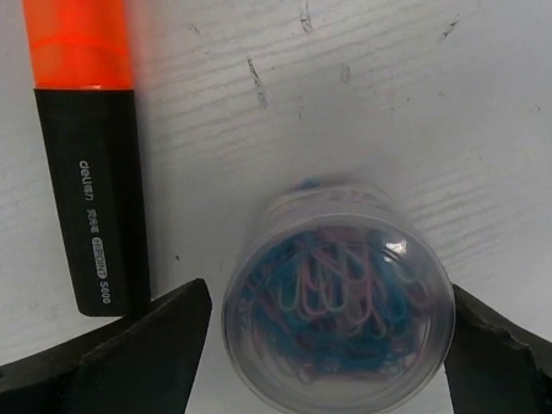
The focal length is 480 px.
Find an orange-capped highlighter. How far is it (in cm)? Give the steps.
Position in the image: (74, 10)
Opposite edges: (44, 143), (137, 130)
Size in pixels = sqrt((137 - 44)^2 + (143 - 130)^2) = 94 px
True size: about 2.7 cm
Depth = focal length * true size / size in pixels = 480 * 2.7 / 94 = 13.8 cm
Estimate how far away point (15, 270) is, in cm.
16.4
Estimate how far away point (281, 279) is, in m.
0.117
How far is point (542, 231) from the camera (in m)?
0.175
